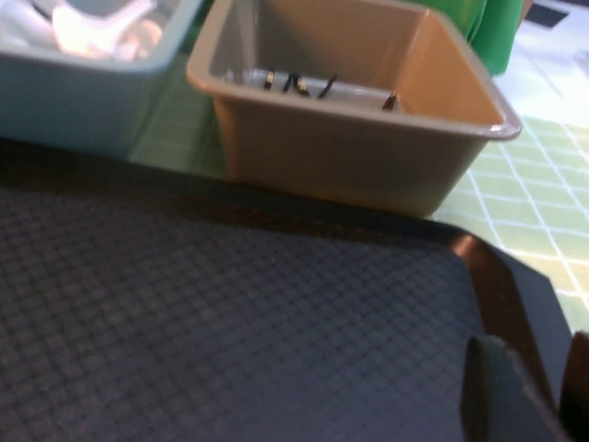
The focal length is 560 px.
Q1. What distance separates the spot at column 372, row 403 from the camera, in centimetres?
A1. Maybe 27.2 centimetres.

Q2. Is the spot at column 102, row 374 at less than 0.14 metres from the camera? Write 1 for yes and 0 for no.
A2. 0

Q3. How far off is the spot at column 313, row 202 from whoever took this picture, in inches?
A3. 15.6 inches, roughly.

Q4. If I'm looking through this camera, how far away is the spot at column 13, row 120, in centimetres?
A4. Maybe 39.8 centimetres.

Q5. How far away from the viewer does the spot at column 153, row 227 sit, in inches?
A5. Depth: 14.5 inches.

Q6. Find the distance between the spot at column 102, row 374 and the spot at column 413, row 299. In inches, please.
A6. Looks like 7.1 inches.

